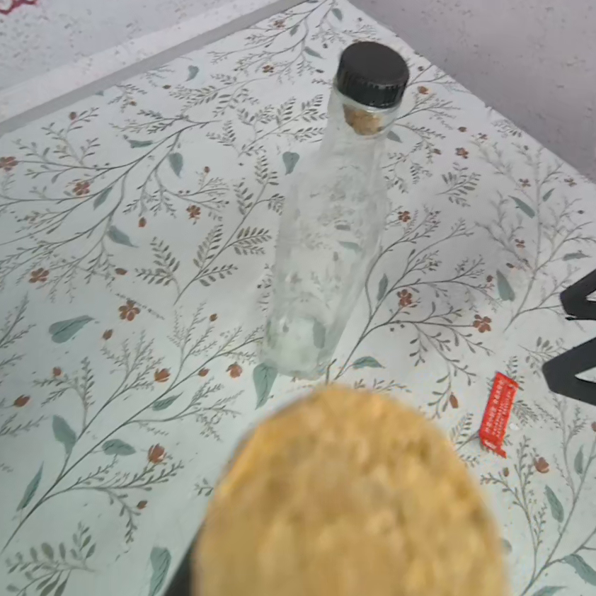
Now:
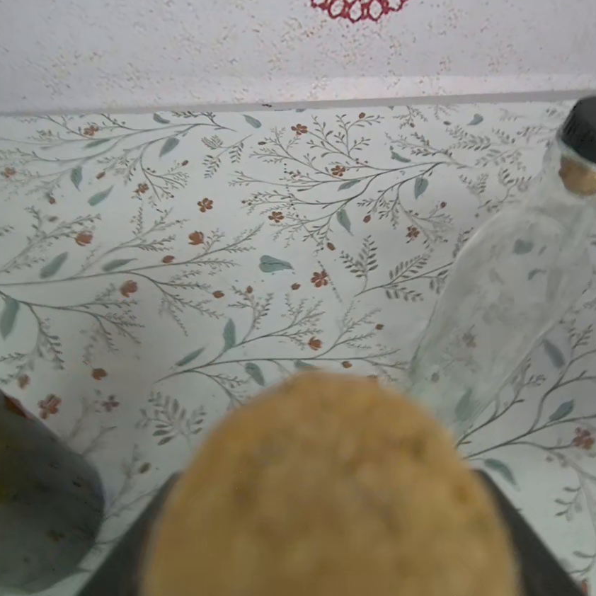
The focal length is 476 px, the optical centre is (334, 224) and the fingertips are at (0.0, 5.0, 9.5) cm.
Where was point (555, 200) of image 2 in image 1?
[351, 144]
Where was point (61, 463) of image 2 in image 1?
out of view
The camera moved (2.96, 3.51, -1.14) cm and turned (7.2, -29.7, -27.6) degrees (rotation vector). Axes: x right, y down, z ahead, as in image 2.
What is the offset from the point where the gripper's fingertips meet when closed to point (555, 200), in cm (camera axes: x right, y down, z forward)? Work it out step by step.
Match in image 1: (351, 144)
Lens distortion: small
Without the rotation = (351, 144) rotated by (-7.2, 29.7, 27.6) degrees = (645, 281)
Shift in x = 645 - 555 = 90 px
Pixels from centre = 645 - 334 = 311 px
Depth = (focal length × move right - pixels from centre × move ahead) / shift = (476 × 2.96 - 311 × (-1.14)) / 90 = (1408.96 - (-354.54)) / 90 = 1763.5 / 90 = 19.6 cm
Right of the camera = (x - centre x) × depth / focal length = (555 - 334) × 19.6 / 476 = 9.1 cm
Down from the camera = (y - centre y) × depth / focal length = (200 - 224) × 19.6 / 476 = -1.0 cm
Offset = (right, down, depth) - fingertips = (9.1, -1.0, 19.6) - (0.0, 5.0, 9.5) = (9.1, -6.0, 10.1) cm
Between the fingers? no
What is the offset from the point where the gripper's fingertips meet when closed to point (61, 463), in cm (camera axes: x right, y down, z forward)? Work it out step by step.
Match in image 1: out of view, so can't triangulate
Estimated depth ≈ 27.0 cm
Right of the camera ≈ -15.4 cm
Down from the camera ≈ 12.7 cm
Offset = (right, down, depth) - fingertips = (-15.4, 12.7, 27.0) - (0.0, 5.0, 9.5) = (-15.4, 7.7, 17.5) cm
Between the fingers? no
